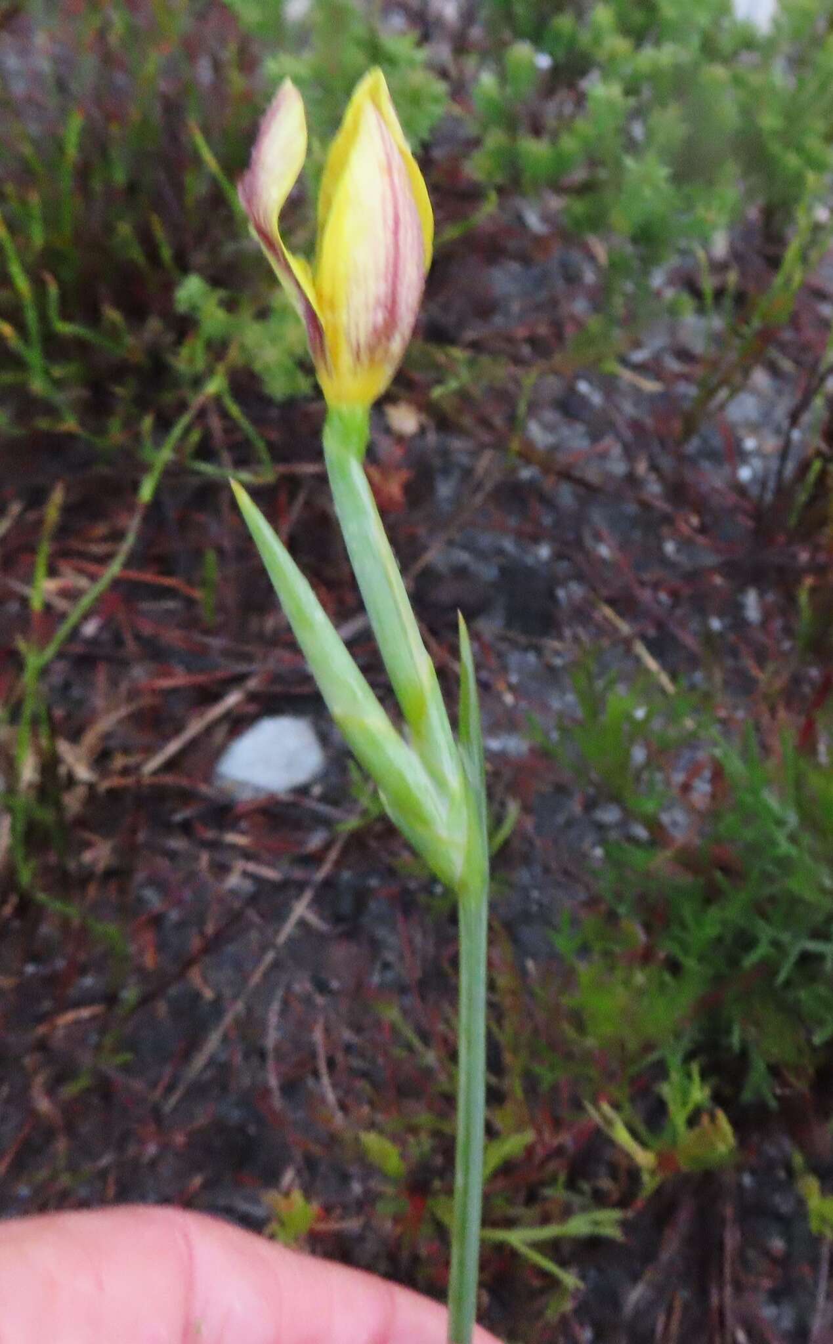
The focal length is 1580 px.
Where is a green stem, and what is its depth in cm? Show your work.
Position in the image: (388, 602)
Edges: (332, 413), (453, 808)
Span in pixels = √((453 − 332)² + (808 − 413)²) = 413 px
True span ≈ 4.9 cm
Depth = focal length × true span / span in pixels = 1580 × 4.9 / 413 = 18.7 cm
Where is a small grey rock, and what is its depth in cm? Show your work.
Position in the image: (270, 758)
Edges: (215, 778), (318, 739)
Span in pixels = √((318 − 215)² + (778 − 739)²) = 110 px
True span ≈ 2.3 cm
Depth = focal length × true span / span in pixels = 1580 × 2.3 / 110 = 33.0 cm
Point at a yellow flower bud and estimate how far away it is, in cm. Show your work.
Position in the image: (350, 237)
Edges: (288, 81), (368, 403)
Span in pixels = √((368 − 288)² + (403 − 81)²) = 332 px
True span ≈ 3.8 cm
Depth = focal length × true span / span in pixels = 1580 × 3.8 / 332 = 18.1 cm
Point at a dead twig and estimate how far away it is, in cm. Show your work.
Position in the image: (254, 977)
Edges: (165, 1112), (346, 832)
Span in pixels = √((346 − 165)² + (1112 − 832)²) = 333 px
True span ≈ 6.6 cm
Depth = focal length × true span / span in pixels = 1580 × 6.6 / 333 = 31.3 cm
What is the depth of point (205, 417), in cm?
36.7
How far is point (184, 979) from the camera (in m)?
0.32
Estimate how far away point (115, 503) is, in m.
0.36
